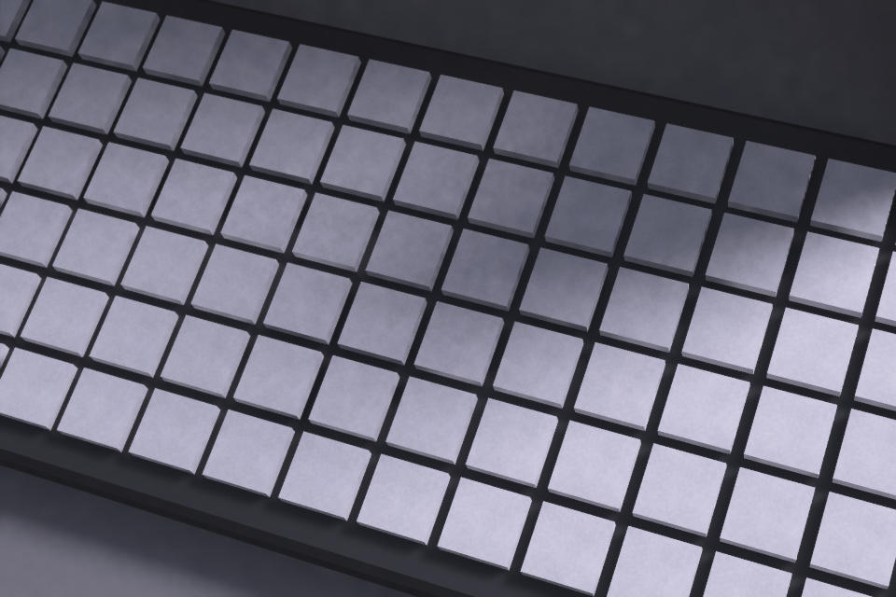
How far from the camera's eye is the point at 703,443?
33.8 cm

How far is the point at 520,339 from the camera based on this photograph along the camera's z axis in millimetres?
354

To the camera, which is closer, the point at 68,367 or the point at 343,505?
the point at 343,505

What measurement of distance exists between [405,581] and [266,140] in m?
0.115

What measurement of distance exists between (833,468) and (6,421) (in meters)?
0.190

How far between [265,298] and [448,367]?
49 mm

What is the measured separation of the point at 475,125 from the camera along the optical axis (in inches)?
14.83

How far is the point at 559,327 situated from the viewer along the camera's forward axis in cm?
35.6

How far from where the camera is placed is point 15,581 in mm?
370

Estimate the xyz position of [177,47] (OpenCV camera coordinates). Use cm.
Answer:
(-6.9, -6.4, 40.0)

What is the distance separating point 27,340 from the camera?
14.88 inches

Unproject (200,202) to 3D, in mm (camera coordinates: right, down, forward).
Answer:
(-60, -23, 381)

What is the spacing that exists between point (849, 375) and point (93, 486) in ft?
0.565

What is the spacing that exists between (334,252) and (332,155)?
2.6 cm

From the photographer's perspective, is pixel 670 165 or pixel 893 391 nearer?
pixel 893 391

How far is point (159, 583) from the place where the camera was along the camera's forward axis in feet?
1.193

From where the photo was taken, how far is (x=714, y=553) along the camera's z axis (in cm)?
33.1

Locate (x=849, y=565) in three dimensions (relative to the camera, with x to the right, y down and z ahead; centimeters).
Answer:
(8.2, 5.5, 32.2)

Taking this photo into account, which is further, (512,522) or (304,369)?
(304,369)

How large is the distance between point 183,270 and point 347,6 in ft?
0.295

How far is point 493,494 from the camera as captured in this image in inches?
13.41
